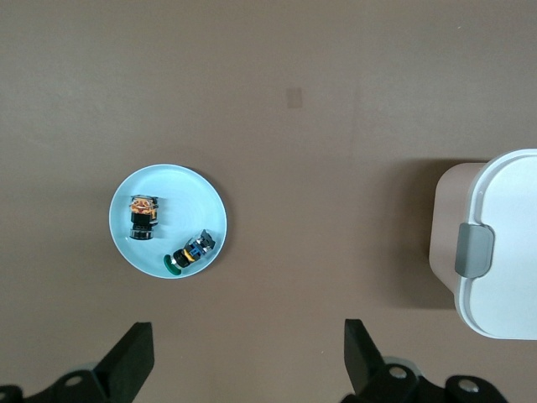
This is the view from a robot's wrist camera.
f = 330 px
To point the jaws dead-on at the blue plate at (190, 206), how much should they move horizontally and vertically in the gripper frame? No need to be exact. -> Left 5 inches, then up 1 inch
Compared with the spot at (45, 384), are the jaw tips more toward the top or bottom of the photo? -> Top
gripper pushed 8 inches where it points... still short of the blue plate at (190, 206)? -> Yes
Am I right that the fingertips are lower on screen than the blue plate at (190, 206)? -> Yes
